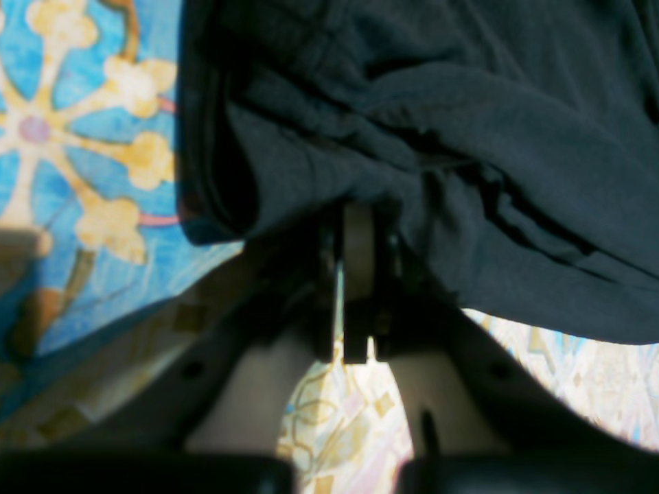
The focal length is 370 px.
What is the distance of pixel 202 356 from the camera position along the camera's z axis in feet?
0.221

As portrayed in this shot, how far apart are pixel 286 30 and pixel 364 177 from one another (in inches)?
1.69

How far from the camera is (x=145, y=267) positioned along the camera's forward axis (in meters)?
0.092

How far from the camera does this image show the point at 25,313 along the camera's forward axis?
8.1 centimetres

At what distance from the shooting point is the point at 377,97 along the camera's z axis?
0.111m

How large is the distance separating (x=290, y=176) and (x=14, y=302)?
2.54 inches

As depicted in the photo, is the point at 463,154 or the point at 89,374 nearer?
the point at 89,374

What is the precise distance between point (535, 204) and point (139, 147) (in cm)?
14.9

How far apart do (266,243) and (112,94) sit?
48 mm

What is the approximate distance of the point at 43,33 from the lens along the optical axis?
7.9cm

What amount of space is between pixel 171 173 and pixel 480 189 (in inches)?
4.41

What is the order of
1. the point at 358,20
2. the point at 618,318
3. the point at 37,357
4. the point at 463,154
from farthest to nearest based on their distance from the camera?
the point at 618,318 > the point at 463,154 > the point at 358,20 > the point at 37,357

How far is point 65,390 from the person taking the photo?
8.5 cm

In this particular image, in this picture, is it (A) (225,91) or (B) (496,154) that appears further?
(B) (496,154)

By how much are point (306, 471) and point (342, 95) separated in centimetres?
11.6

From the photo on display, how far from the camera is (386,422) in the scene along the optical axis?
5.30 inches

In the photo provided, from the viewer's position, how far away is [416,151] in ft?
0.414

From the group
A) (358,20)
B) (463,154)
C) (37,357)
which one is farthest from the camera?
(463,154)

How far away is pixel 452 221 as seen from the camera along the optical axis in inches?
5.32

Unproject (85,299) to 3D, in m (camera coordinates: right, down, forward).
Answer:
(-0.054, 0.012, 0.086)

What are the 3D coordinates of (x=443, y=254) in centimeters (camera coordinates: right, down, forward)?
(4.2, 0.3, 13.6)

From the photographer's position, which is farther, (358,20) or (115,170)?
(358,20)

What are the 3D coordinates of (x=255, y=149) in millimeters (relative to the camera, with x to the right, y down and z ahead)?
(-18, -25, 95)
